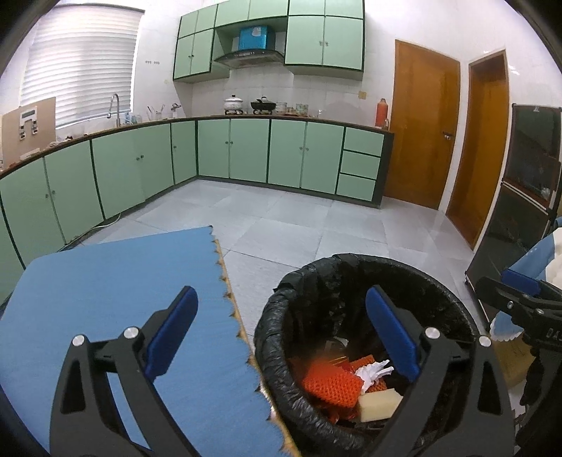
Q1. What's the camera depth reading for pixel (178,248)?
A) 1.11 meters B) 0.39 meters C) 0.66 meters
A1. B

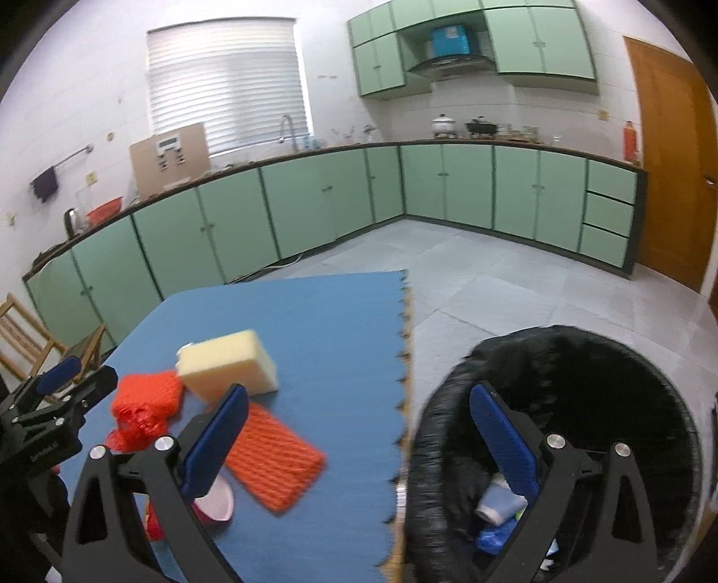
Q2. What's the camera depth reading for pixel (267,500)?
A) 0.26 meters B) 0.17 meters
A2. B

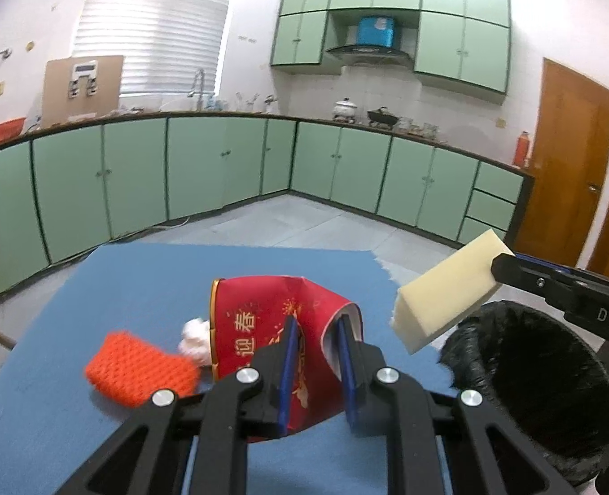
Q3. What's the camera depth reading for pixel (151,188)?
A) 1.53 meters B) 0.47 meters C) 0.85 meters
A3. A

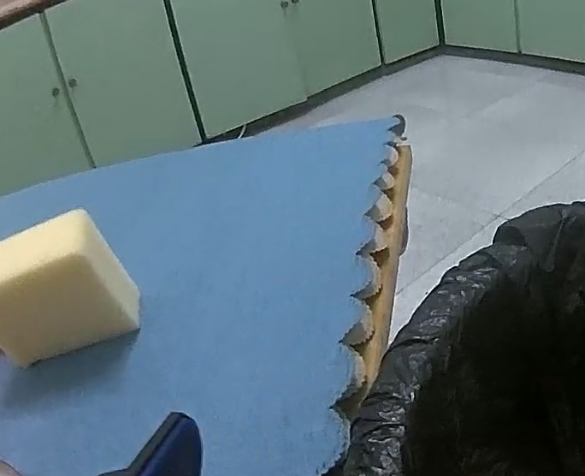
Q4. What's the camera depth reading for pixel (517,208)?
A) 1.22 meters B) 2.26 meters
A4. A

